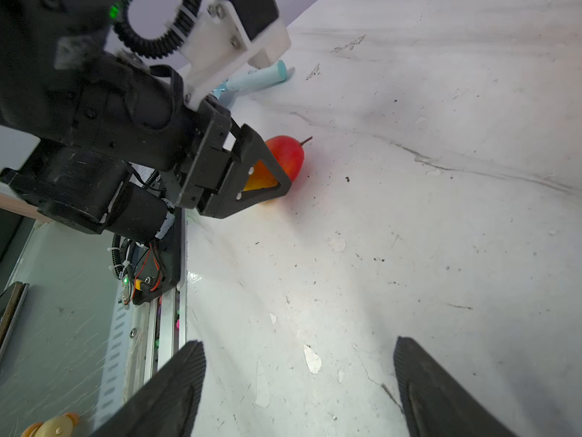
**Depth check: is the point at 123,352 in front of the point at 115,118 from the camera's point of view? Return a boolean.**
false

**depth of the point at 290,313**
0.205 m

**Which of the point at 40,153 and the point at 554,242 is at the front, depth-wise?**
the point at 554,242

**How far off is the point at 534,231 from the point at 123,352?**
0.396 m

